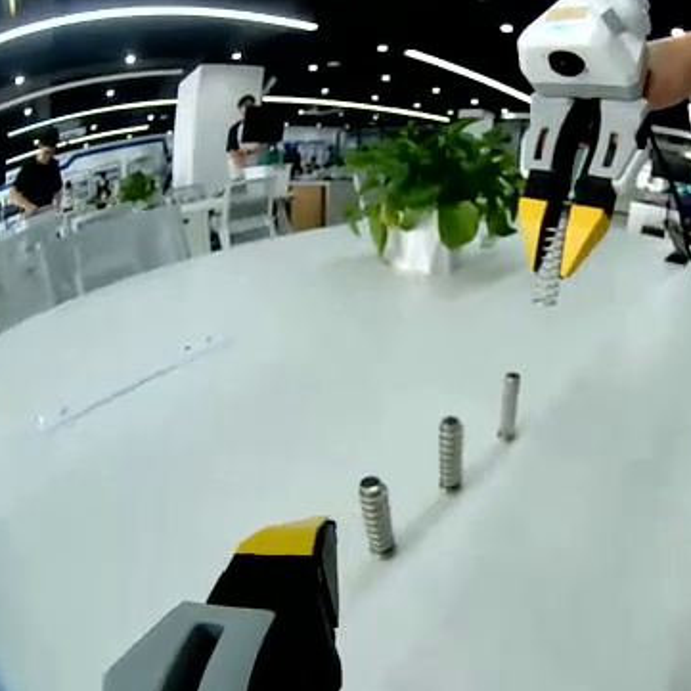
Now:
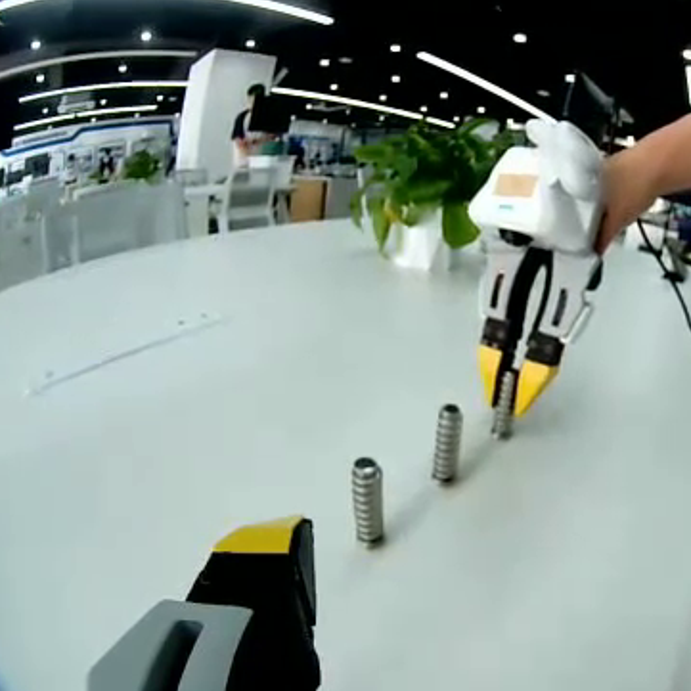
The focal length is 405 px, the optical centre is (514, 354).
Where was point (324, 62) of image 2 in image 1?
[312, 67]
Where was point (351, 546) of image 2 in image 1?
[364, 558]
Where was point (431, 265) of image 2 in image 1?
[431, 267]
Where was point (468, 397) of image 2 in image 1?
[472, 402]
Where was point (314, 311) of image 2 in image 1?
[318, 324]
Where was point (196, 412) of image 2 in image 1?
[209, 437]
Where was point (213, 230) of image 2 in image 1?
[215, 245]
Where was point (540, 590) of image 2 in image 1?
[546, 592]
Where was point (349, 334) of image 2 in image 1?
[353, 345]
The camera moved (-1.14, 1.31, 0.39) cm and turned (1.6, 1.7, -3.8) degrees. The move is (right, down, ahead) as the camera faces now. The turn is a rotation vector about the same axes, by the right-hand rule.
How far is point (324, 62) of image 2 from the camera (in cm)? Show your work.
Same point in image 1: (312, 67)
Lens distortion: too large to triangulate
Depth ≈ 442.3 cm
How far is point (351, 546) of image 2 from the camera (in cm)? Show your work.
Same point in image 1: (364, 558)
Lens distortion: too large to triangulate
Depth ≈ 19.6 cm
